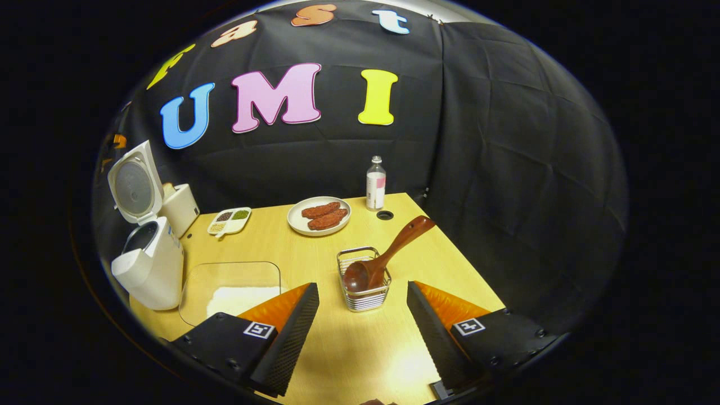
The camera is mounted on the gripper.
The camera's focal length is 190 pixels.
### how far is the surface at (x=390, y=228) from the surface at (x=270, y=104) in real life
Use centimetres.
65.4 cm

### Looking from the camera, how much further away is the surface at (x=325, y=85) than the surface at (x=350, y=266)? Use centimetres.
23.7 cm

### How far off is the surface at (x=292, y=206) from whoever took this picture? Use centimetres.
63.2 cm

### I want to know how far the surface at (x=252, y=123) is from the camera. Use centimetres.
51.5 cm

